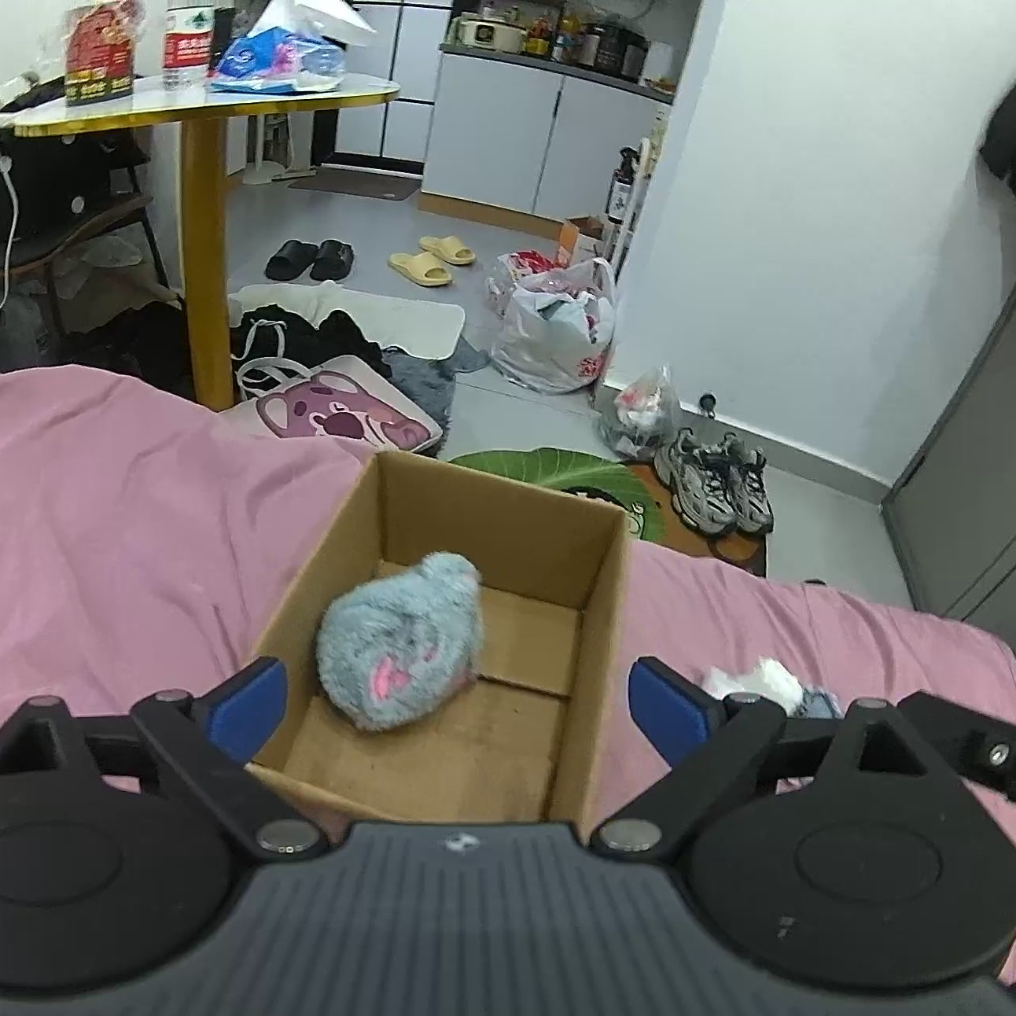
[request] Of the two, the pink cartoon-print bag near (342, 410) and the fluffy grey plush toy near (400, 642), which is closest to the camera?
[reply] fluffy grey plush toy
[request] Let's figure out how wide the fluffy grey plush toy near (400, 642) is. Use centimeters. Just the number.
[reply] 9.1
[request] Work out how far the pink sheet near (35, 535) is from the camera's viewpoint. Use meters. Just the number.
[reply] 0.348
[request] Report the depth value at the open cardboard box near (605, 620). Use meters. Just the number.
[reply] 0.288
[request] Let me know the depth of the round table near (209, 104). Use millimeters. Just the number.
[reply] 437
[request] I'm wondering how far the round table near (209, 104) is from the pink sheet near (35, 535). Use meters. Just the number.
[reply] 0.446
